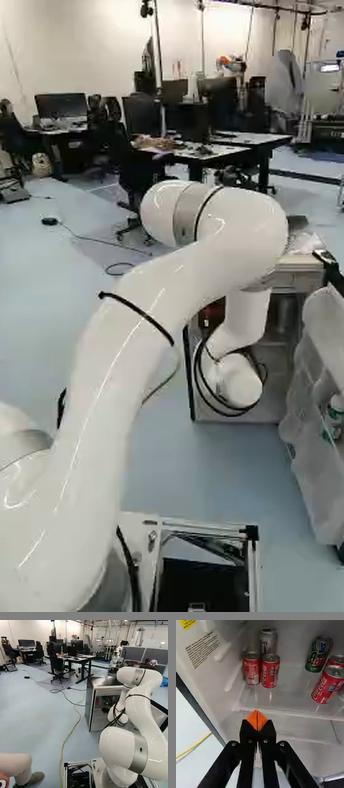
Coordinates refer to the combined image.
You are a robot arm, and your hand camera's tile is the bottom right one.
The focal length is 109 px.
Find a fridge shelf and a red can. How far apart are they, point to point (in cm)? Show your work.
Fridge shelf: pixel (298, 704), depth ~ 53.0 cm
Red can: pixel (328, 684), depth ~ 27.8 cm
Offset across the image ~ 6.7 cm
Depth offset = 53.0 - 27.8 = 25.2 cm
Total distance = sqrt(offset across the image**2 + depth offset**2) = sqrt(6.7**2 + 25.2**2) = 26.1 cm
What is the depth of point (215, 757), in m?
0.57
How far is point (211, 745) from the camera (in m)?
0.61
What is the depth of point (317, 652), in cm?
38.3
